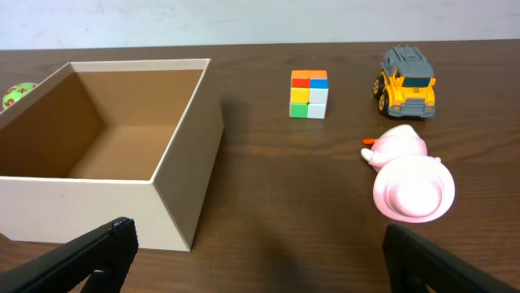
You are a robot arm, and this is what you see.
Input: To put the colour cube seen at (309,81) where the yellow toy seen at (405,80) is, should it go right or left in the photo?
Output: right
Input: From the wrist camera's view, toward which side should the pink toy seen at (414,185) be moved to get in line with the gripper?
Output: left
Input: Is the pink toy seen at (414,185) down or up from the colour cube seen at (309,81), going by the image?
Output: down
